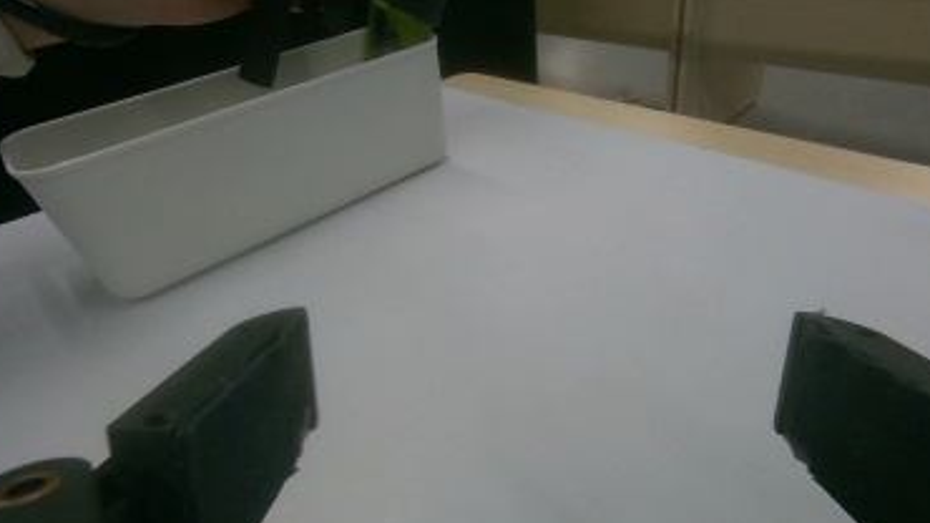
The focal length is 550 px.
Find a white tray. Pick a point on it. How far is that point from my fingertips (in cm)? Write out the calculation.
Where the fingertips would meet: at (537, 328), depth ≈ 11.2 cm
White tray: at (174, 177), depth ≈ 31.9 cm
Forward = object depth - fingertip depth = 31.9 - 11.2 = 20.7 cm
Right of the fingertips ≈ -19.6 cm
Down from the fingertips ≈ -7.7 cm
Straight-line distance = √(forward² + right² + down²) = √(20.7² + (-19.6)² + (-7.7)²) = 29.5 cm
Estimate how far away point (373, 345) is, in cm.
28.8
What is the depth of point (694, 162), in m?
0.40
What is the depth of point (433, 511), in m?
0.21
